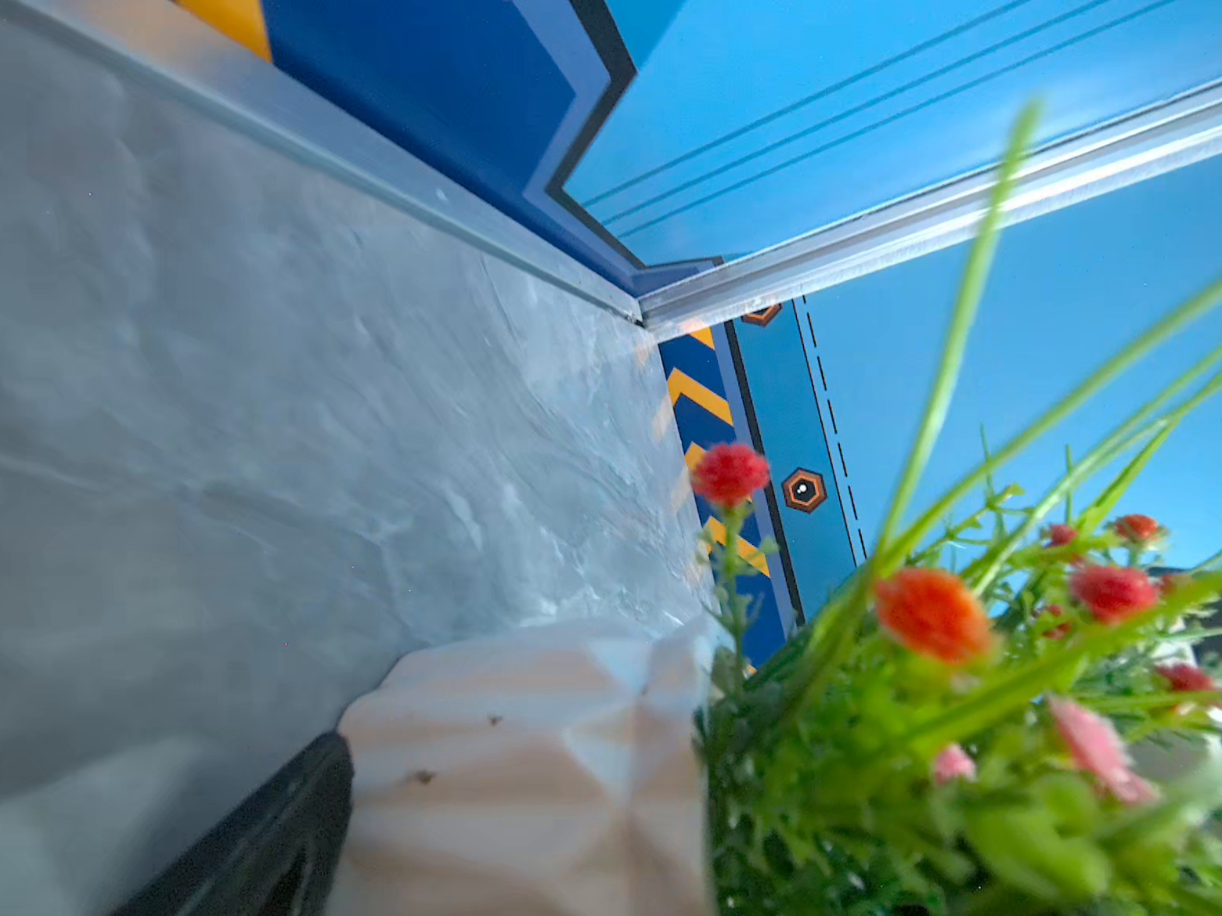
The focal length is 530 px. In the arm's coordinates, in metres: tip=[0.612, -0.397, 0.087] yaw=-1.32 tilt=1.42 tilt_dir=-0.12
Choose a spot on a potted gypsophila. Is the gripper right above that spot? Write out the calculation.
Potted gypsophila: at (933, 797)
Spot straight below the gripper: (342, 788)
Gap right in the picture: about -0.010 m (measured in the arm's xy plane; from this camera angle, the point appears right of the landing spot)
Gap up in the picture: about -0.011 m
Picture right, in the arm's axes = (cos(yaw), sin(yaw)) = (cos(-1.32), sin(-1.32)) = (0.248, -0.969)
Picture up, in the arm's axes = (-sin(yaw), cos(yaw)) = (0.969, 0.248)
Move = gap right * picture right + gap up * picture up = -0.010 * (0.248, -0.969) + (-0.011) * (0.969, 0.248) = (-0.013, 0.007) m
Target = tip + move = (0.612, -0.397) + (-0.013, 0.007) = (0.599, -0.390) m
Distance to move = sqrt((-0.013)^2 + 0.007^2) = 0.015 m
Lined up (within 0.02 m)? 0.015 < 0.02, so yes
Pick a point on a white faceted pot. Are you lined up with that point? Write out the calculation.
White faceted pot: at (452, 866)
Spot straight below the gripper: (342, 788)
Gap right in the picture: about -0.010 m (measured in the arm's xy plane; from this camera angle, the point appears right of the landing spot)
Gap up in the picture: about -0.015 m
Picture right, in the arm's axes = (cos(yaw), sin(yaw)) = (cos(-1.32), sin(-1.32)) = (0.248, -0.969)
Picture up, in the arm's axes = (-sin(yaw), cos(yaw)) = (0.969, 0.248)
Move = gap right * picture right + gap up * picture up = -0.010 * (0.248, -0.969) + (-0.015) * (0.969, 0.248) = (-0.017, 0.006) m
Target = tip + move = (0.612, -0.397) + (-0.017, 0.006) = (0.595, -0.391) m
Distance to move = sqrt((-0.017)^2 + 0.006^2) = 0.018 m
Lined up (within 0.02 m)? 0.018 < 0.02, so yes
